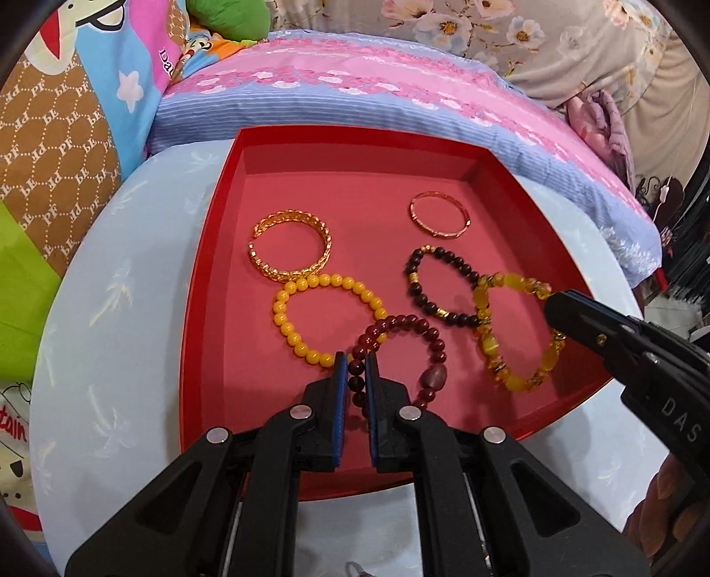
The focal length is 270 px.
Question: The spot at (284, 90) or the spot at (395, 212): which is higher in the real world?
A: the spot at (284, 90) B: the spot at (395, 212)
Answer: A

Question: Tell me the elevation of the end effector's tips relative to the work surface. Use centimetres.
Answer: 1.8 cm

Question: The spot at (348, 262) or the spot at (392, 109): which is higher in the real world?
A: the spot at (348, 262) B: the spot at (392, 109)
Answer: B

